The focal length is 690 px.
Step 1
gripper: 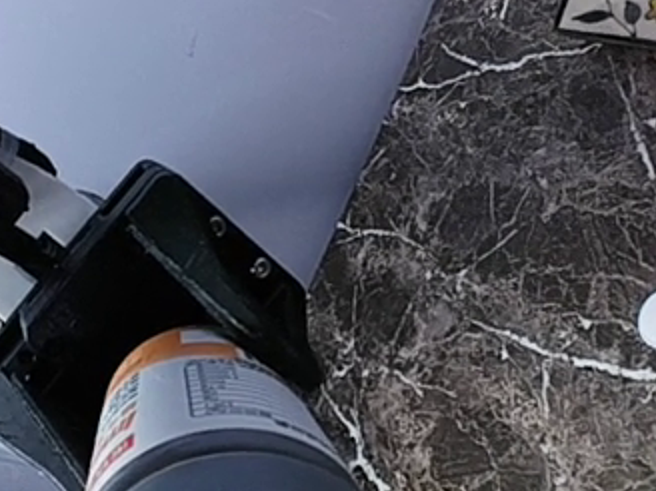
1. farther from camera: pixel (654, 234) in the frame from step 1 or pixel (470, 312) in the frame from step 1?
Pixel (470, 312) in the frame from step 1
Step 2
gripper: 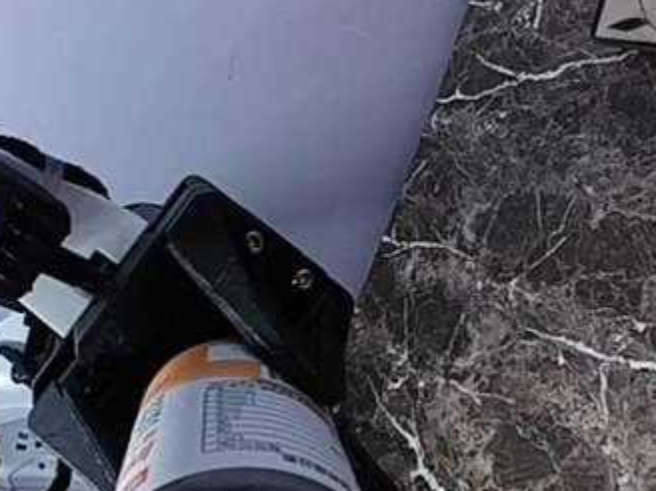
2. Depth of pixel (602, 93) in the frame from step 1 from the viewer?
46.7 cm
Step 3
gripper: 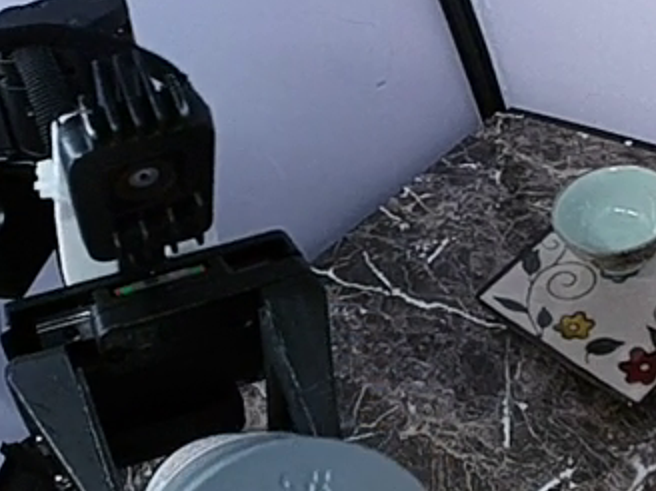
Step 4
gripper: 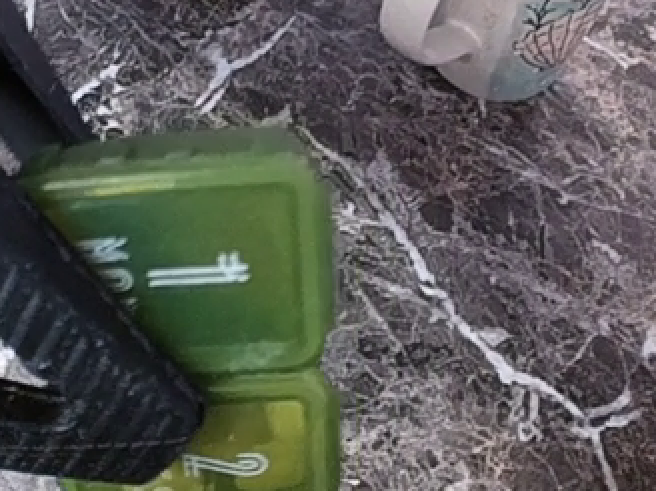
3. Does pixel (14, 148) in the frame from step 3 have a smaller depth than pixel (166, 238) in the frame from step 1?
No
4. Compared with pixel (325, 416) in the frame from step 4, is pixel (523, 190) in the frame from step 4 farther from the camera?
Yes
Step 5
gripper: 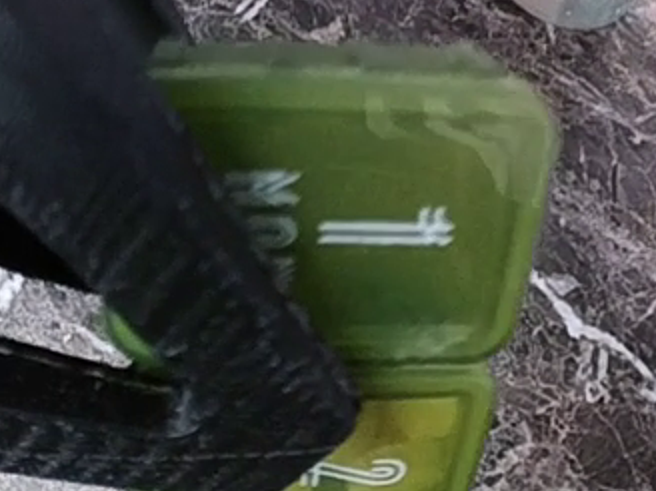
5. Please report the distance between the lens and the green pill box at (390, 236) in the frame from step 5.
6.0 cm
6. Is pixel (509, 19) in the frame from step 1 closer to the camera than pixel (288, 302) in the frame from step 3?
No
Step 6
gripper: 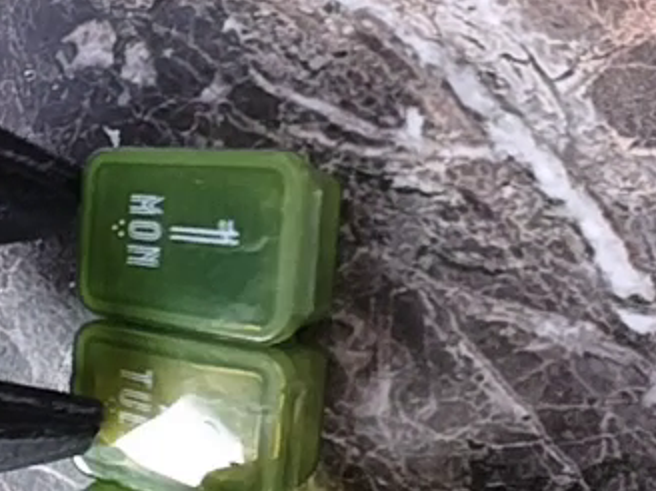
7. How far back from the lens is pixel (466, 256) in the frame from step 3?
71.8 cm
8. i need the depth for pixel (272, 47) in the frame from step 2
71.1 cm
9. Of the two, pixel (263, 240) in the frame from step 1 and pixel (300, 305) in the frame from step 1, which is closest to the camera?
Pixel (300, 305) in the frame from step 1
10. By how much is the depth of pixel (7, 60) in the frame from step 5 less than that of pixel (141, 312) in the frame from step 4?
4.5 cm
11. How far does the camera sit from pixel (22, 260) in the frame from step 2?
19.0 cm
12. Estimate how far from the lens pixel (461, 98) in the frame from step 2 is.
69.2 cm
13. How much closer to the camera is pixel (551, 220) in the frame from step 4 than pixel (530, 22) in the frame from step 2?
31.5 cm
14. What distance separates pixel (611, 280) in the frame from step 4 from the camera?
29.2 cm
